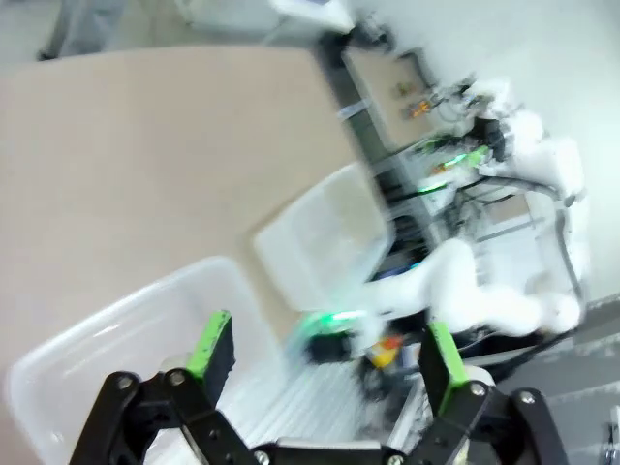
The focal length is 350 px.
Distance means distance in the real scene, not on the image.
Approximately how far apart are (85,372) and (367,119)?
186.8 cm

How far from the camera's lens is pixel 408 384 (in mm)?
1106

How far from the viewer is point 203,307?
1.703ft

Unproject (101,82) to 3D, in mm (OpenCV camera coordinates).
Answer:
(-340, -252, 463)

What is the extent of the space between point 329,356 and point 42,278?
2.228 feet

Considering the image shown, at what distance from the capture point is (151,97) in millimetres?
536

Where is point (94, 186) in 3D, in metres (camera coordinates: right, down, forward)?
(-0.304, -0.072, 0.428)

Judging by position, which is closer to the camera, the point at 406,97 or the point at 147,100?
the point at 147,100

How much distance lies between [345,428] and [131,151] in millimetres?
883

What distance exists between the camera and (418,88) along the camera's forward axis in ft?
8.657

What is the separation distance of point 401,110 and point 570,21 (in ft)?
6.977

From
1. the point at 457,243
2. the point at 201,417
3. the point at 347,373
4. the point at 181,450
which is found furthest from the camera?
the point at 347,373

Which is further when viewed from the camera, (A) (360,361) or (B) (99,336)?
(A) (360,361)

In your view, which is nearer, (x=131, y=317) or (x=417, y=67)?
(x=131, y=317)

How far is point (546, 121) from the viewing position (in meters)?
2.605

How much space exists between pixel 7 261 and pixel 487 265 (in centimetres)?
203.6

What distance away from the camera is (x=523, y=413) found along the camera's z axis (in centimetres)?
8.0

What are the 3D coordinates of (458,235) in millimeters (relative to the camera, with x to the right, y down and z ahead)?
(945, -12, 2103)

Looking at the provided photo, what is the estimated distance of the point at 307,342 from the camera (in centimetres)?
88.5

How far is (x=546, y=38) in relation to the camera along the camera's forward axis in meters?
2.302

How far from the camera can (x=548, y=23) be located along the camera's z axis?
87.77 inches

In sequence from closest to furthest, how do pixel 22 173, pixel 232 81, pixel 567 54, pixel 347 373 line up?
pixel 22 173
pixel 232 81
pixel 347 373
pixel 567 54

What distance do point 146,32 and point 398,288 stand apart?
1.839 metres
